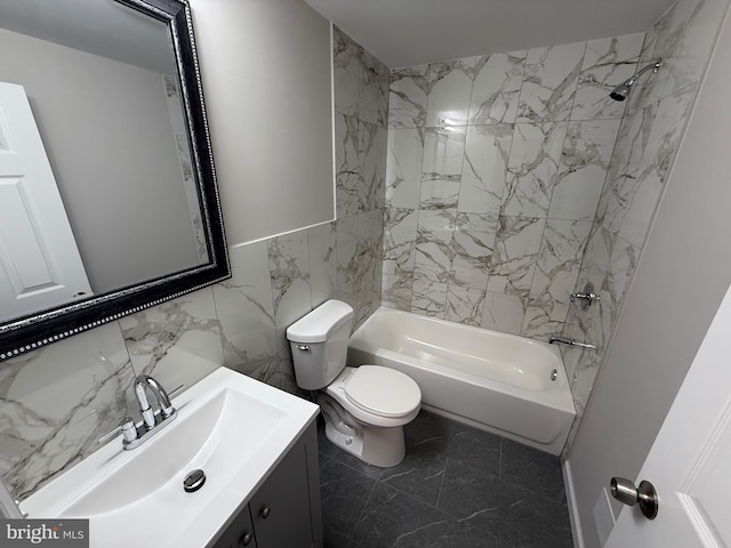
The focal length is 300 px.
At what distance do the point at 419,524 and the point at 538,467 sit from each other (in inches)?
31.0

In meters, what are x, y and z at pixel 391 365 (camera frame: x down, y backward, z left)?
(0.63, -2.03, -0.18)

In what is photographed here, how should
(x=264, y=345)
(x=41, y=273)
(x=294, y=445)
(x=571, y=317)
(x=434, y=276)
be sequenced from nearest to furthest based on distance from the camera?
1. (x=41, y=273)
2. (x=294, y=445)
3. (x=264, y=345)
4. (x=571, y=317)
5. (x=434, y=276)

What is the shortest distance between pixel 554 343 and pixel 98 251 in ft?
8.26

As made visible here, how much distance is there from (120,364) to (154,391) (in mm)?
123

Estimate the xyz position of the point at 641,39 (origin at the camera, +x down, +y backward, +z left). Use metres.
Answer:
(-1.26, -1.59, -1.48)

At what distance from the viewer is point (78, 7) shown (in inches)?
27.8

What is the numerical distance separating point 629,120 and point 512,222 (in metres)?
0.79

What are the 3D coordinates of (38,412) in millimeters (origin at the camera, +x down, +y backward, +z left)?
(338, -724, 798)

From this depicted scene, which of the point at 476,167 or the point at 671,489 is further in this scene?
the point at 476,167

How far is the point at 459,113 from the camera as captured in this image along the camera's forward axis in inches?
81.0

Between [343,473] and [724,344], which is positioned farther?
[343,473]

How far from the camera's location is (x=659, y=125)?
4.00 feet

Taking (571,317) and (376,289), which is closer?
(571,317)

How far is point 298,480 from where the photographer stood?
0.98 m

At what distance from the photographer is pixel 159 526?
0.77 metres

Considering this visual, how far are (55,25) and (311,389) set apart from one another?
5.20 ft

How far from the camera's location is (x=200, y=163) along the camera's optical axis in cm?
100

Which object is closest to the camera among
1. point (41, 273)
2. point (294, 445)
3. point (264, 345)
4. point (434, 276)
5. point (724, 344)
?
point (724, 344)

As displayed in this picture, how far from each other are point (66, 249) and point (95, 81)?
427 millimetres

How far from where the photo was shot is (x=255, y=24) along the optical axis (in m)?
1.13

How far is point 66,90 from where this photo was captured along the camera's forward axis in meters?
0.70

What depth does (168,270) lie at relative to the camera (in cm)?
96
